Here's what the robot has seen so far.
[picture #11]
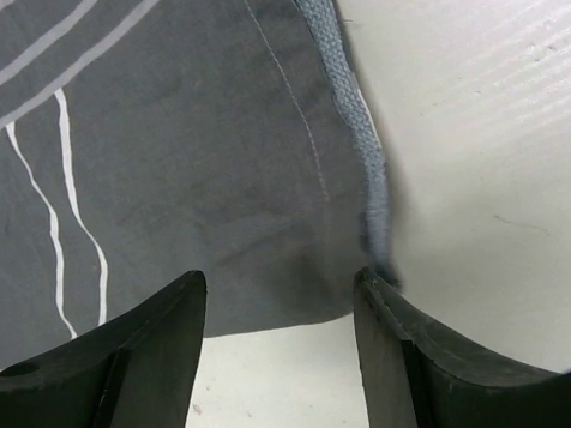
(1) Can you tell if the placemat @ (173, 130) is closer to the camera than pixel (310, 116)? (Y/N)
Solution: N
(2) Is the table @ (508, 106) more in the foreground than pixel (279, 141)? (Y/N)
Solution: Y
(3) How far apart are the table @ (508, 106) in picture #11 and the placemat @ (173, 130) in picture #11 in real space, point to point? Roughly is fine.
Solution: 6 in
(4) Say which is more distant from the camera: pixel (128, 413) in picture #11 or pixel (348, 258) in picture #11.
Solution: pixel (348, 258) in picture #11
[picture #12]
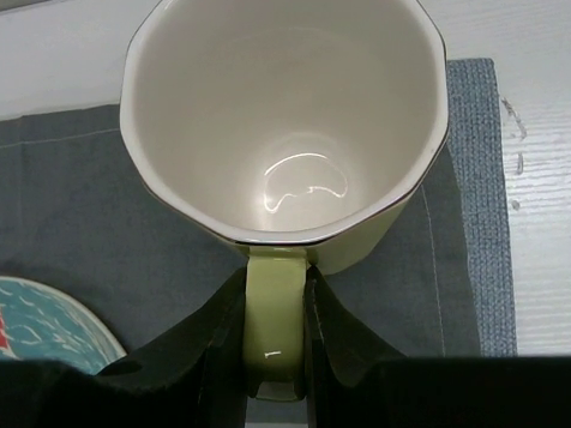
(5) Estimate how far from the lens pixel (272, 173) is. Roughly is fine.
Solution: 7 in
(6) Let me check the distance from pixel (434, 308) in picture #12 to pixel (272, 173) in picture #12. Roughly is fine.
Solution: 5 in
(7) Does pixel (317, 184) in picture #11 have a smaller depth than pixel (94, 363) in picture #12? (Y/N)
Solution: Y
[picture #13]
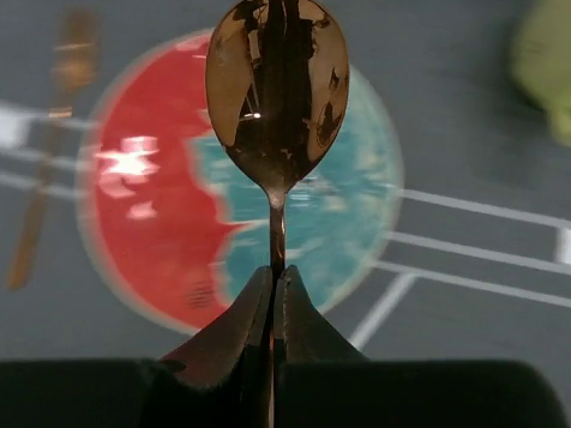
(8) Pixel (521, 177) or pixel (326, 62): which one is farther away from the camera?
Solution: pixel (521, 177)
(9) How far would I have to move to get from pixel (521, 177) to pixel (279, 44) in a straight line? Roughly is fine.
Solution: 10 in
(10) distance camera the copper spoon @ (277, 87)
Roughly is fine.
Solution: 5 in
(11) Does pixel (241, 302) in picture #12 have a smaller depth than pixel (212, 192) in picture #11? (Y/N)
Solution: Y
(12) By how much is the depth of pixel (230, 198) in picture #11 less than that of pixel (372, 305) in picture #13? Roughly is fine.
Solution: 3 in
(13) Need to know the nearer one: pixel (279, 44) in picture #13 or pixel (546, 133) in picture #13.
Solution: pixel (279, 44) in picture #13
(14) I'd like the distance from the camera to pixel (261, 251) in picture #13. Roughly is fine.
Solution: 13 in
